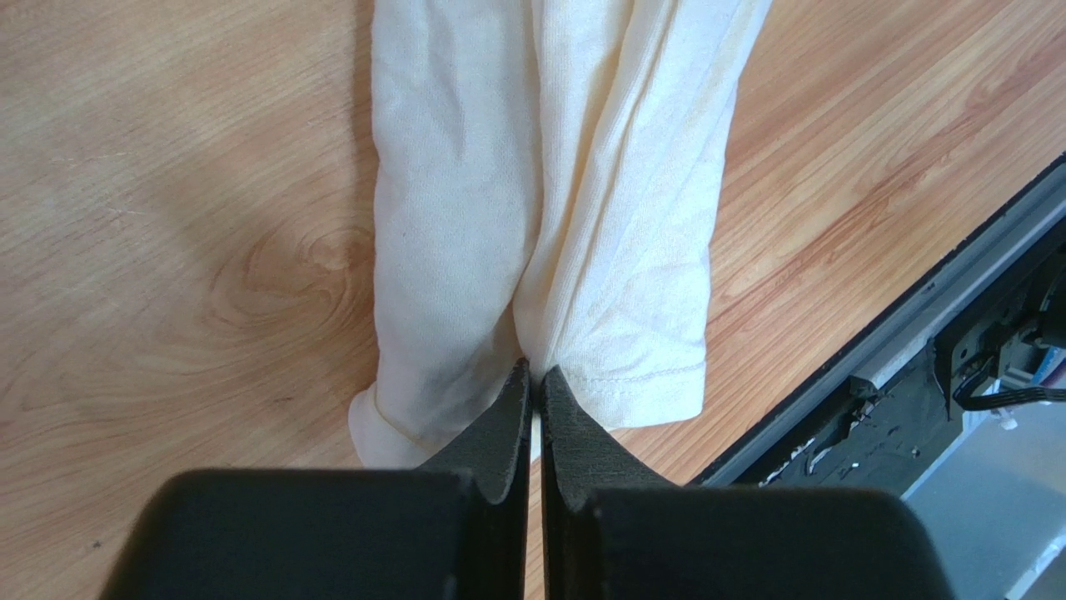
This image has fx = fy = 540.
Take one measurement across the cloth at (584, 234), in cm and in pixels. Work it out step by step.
Actual span ≈ 9.3 cm
Endpoints: (374, 221), (709, 242)
Apparent span = √((709 - 374)² + (242 - 221)²) = 336 px
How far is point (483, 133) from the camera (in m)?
0.13
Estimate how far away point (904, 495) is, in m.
0.34
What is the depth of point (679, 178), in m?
0.14
